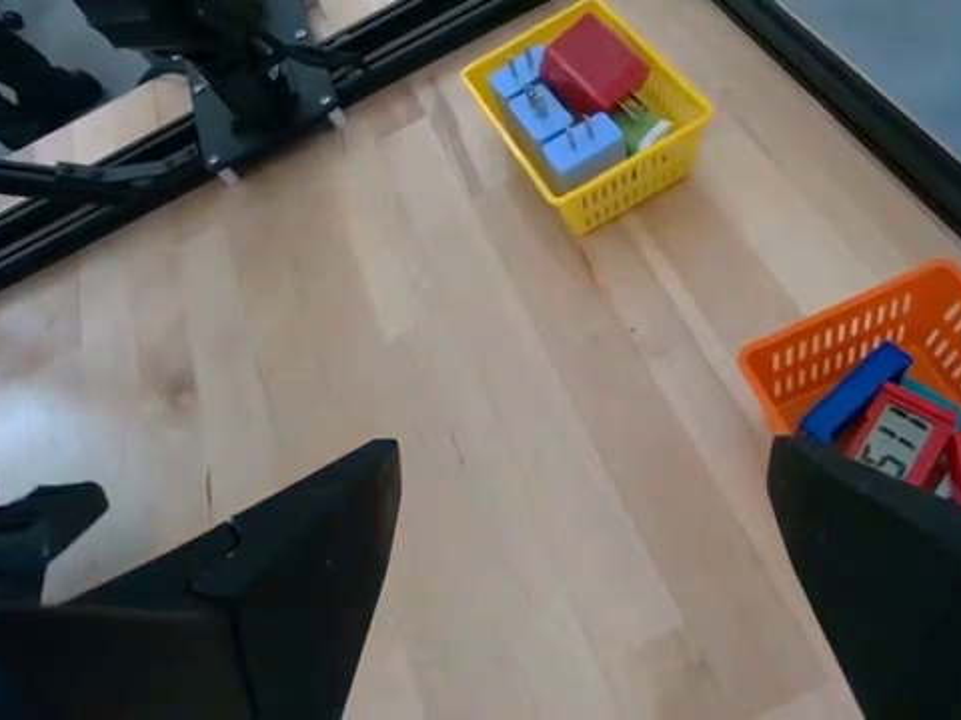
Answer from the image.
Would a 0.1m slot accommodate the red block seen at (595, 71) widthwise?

yes

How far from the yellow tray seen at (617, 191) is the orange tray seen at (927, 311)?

0.186m

